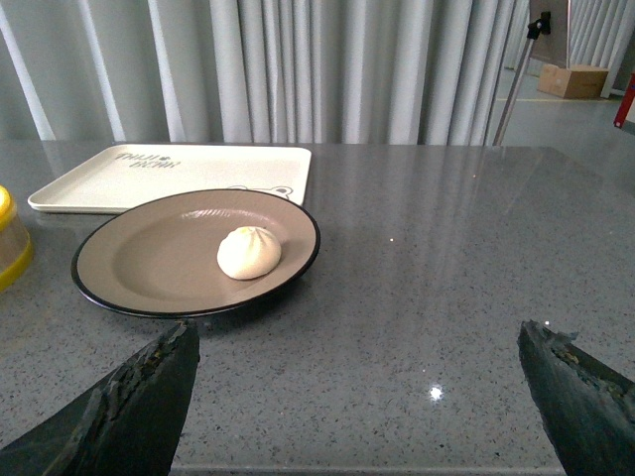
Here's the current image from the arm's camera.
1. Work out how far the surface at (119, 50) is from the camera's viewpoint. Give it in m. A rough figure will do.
~0.71 m
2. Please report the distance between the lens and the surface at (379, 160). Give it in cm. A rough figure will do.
~71 cm
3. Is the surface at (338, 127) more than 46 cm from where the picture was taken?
Yes
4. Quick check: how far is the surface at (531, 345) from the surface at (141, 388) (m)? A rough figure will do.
~0.09 m
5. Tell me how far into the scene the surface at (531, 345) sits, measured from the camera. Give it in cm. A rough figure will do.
~10 cm
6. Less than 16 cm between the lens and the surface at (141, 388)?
Yes
